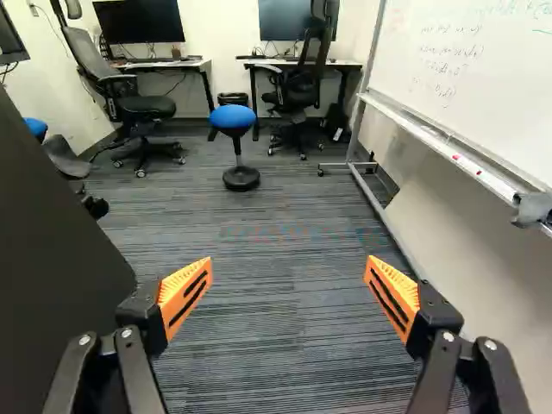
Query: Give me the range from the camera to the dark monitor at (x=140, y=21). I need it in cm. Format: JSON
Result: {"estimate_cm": 200.8}
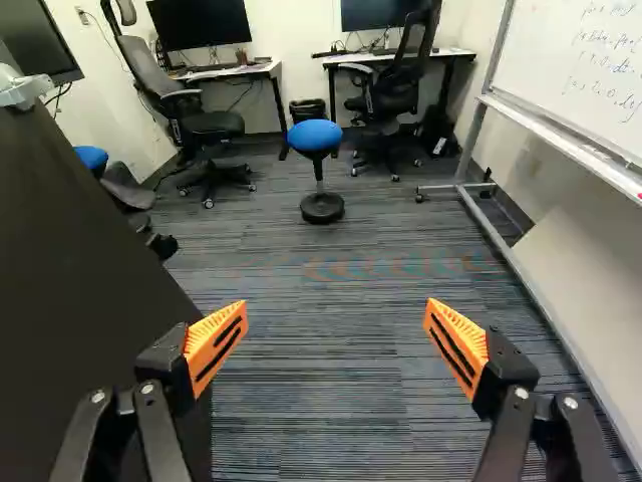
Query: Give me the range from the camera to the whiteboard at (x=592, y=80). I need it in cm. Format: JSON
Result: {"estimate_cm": 73.1}
